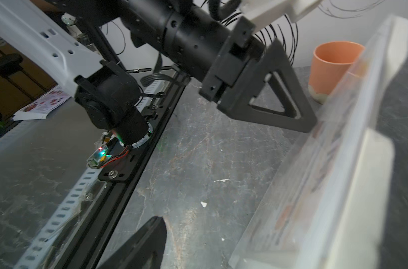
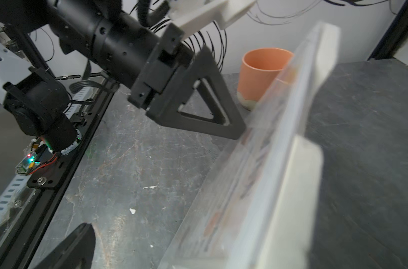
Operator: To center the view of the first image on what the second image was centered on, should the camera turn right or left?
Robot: Right
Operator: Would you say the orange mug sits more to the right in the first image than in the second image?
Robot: Yes
